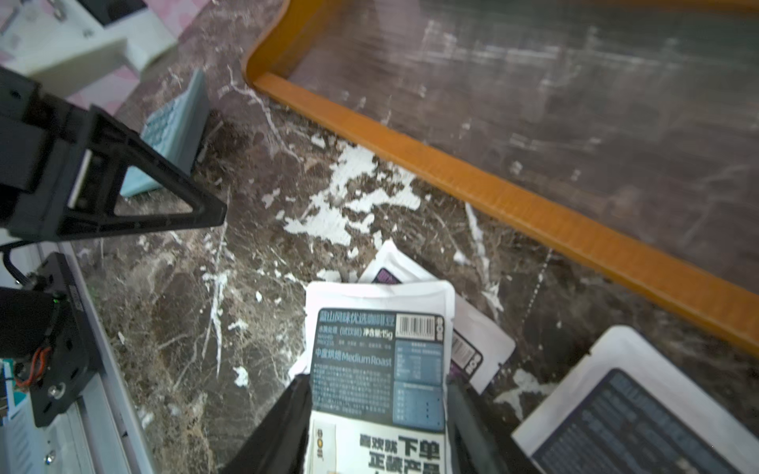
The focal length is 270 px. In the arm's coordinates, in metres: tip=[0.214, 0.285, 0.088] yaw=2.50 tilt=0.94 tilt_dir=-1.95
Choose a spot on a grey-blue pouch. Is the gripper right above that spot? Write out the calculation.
Grey-blue pouch: at (377, 336)
Where the gripper would land: (411, 383)
Gap right in the picture ≈ -0.019 m
Gap up in the picture ≈ 0.022 m
Picture right, in the arm's axes = (cos(yaw), sin(yaw)) = (cos(2.50), sin(2.50)) = (-0.801, 0.598)
Picture up, in the arm's axes = (-sin(yaw), cos(yaw)) = (-0.598, -0.801)
Move = gap right × picture right + gap up × picture up = -0.019 × (-0.801, 0.598) + 0.022 × (-0.598, -0.801) = (0.002, -0.029) m
Target = tip + move = (0.214, 0.285) + (0.002, -0.029) = (0.216, 0.256) m
Distance to move = √(0.002² + (-0.029)²) = 0.029 m
Lined up (within 0.02 m)? 0.029 ≥ 0.02, so no
